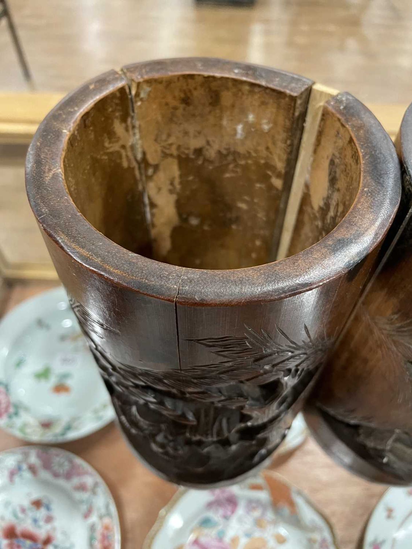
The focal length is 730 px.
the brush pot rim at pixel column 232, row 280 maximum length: 138 millimetres
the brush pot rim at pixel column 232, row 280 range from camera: 259 millimetres
